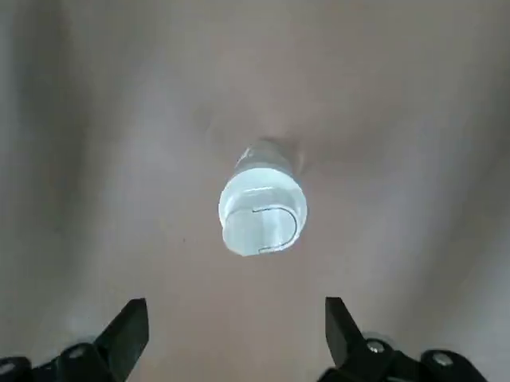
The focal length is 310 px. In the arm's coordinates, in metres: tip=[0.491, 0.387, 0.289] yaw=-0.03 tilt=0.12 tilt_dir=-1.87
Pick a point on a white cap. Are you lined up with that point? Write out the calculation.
White cap: pixel (261, 208)
Going straight down, the gripper lands at: (257, 184)
Error right in the picture ~ 0.011 m
Error up in the picture ~ 0.039 m, after correcting for the viewing angle (in raw pixels, the point is below the landing spot)
Picture right, in the arm's axes = (cos(yaw), sin(yaw)) = (cos(-0.03), sin(-0.03)) = (1.000, -0.030)
Picture up, in the arm's axes = (-sin(yaw), cos(yaw)) = (0.030, 1.000)
Move = error right * picture right + error up * picture up = 0.011 * (1.000, -0.030) + 0.039 * (0.030, 1.000) = (0.012, 0.039) m
Target = tip + move = (0.491, 0.387) + (0.012, 0.039) = (0.503, 0.426) m
Length of the move = sqrt(0.012**2 + 0.039**2) = 0.041 m
Lined up (within 0.02 m)? 0.041 >= 0.02, so no
